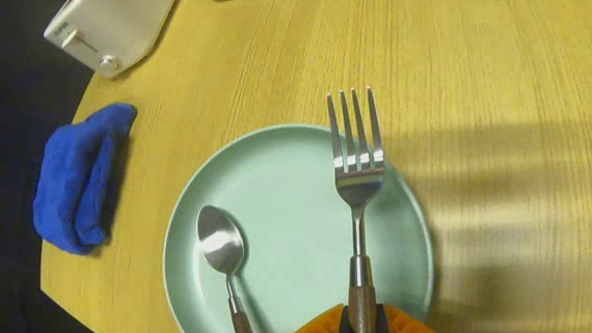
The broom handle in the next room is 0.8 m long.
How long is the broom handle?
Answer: The broom handle is 0.8 m long.
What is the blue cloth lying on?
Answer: The wooden table
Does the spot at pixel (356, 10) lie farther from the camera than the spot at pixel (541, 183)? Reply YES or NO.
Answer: YES
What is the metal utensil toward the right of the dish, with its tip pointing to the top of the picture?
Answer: Fork
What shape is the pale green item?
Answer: Round, like a circle
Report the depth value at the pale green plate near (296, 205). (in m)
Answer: 0.231
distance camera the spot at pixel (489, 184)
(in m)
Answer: 0.182
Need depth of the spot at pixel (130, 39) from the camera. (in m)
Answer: 0.398
